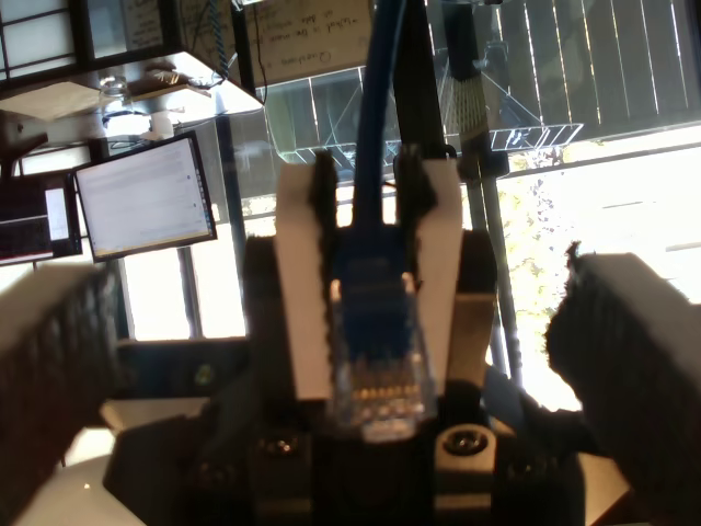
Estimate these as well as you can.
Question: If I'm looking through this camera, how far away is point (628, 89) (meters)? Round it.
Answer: 2.7m

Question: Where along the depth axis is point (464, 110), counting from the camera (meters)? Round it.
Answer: 2.7m

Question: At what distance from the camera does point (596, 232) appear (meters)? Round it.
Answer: 2.9m

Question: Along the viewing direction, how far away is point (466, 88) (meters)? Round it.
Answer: 2.7m

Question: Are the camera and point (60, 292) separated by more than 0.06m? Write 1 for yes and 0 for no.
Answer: 1

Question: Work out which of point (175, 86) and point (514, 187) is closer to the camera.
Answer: point (175, 86)

